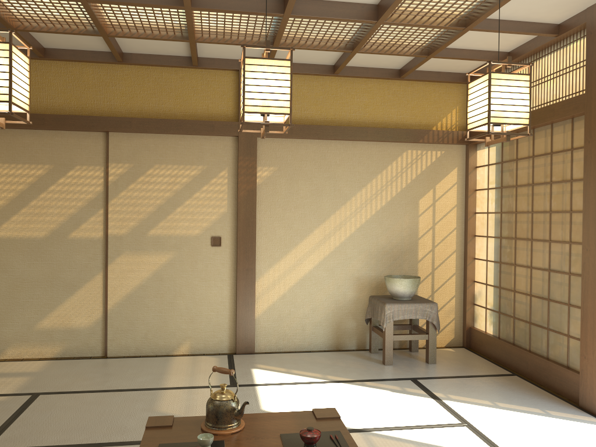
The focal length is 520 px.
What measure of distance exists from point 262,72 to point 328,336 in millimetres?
3741

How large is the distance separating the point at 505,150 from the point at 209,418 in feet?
12.9

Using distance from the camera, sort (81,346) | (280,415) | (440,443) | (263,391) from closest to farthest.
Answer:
(280,415) < (440,443) < (263,391) < (81,346)

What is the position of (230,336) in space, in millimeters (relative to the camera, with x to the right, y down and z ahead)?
(-694, 1162, 5327)

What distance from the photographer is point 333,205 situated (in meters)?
5.47

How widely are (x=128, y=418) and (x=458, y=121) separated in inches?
172

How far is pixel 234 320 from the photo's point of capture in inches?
210

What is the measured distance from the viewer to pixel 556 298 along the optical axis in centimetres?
431

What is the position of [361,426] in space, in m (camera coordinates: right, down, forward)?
(0.42, 1.36, 3.47)

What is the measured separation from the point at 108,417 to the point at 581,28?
4.54 m

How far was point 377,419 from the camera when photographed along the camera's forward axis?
11.8 feet

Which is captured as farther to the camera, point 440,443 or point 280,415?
point 440,443

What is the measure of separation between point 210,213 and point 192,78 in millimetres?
1377

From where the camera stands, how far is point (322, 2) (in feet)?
12.7

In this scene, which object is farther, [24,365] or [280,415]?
[24,365]

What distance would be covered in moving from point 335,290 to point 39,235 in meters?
3.02

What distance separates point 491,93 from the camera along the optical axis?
2.46 meters

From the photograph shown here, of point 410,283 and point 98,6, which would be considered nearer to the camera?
point 98,6

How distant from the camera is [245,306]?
5.27 meters

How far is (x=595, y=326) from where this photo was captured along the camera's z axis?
147 inches

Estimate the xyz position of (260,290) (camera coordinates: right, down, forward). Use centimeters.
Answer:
(-39, 70, 536)

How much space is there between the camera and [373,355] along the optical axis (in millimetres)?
5269

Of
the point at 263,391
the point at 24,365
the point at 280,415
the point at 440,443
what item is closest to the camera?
the point at 280,415
